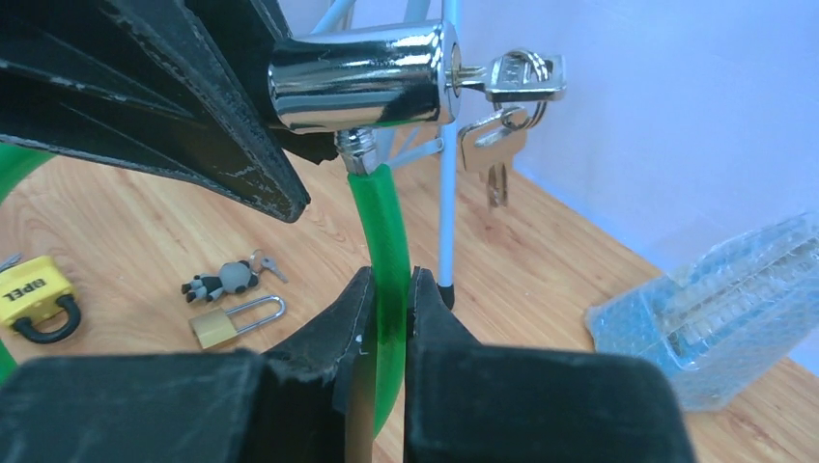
Of the yellow padlock @ (x=35, y=288) and the cylinder, which is a longer way from the camera? Reply in plain English. The farther one is the yellow padlock.
What is the true length of the cylinder, not its size in pixels? Answer in m. Reply in plain English. I'd guess 0.040 metres.
Tell me how wide the cylinder is. Answer in m. Reply in plain English. Around 0.020 metres across.
In this picture, how far from the camera is the brass padlock @ (x=214, y=328)? Answer in m. Reply in plain English. It's 0.315 metres away.
